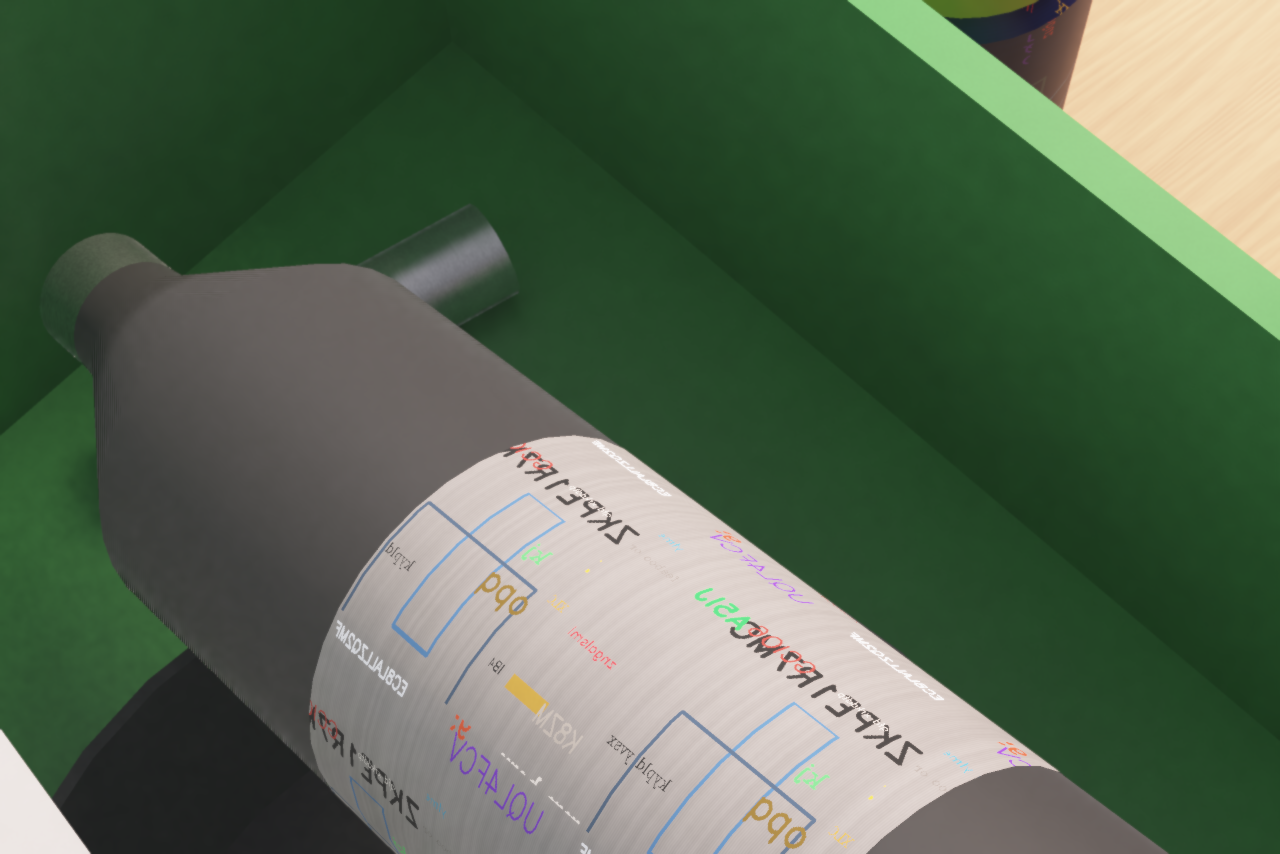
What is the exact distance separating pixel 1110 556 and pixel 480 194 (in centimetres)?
19.9

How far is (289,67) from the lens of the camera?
640 mm

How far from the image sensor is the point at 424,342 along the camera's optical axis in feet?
1.62

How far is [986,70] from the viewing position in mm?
500

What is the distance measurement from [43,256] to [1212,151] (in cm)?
31.7

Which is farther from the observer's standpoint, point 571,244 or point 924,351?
point 571,244

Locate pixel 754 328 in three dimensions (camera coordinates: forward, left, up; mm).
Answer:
(663, -31, 26)

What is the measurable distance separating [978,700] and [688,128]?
0.16 m

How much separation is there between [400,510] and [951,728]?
0.11m

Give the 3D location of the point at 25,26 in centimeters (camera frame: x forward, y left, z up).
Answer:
(54.2, 13.5, 8.8)

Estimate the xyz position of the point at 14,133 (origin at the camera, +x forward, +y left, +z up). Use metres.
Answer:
(0.566, 0.143, 0.067)

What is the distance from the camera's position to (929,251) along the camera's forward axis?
0.56m

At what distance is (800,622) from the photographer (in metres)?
0.43

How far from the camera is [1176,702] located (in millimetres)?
620

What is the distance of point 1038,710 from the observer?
620mm

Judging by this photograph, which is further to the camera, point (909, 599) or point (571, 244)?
point (571, 244)

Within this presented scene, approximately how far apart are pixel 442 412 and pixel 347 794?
2.92 inches

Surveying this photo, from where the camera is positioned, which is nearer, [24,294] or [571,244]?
[24,294]

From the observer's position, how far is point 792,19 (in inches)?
20.92

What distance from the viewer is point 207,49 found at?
1.983 ft
